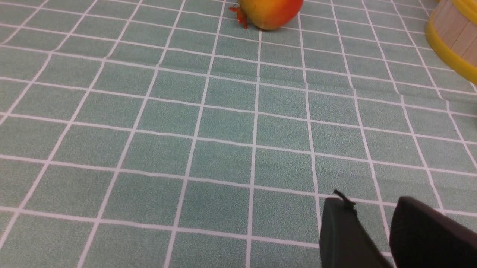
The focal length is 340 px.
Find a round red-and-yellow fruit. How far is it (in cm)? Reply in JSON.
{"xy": [270, 13], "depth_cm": 36.3}
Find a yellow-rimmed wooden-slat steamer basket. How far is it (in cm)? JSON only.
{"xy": [457, 27], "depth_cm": 39.2}
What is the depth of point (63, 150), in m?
0.247
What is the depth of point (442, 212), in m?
0.256
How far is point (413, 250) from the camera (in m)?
0.100
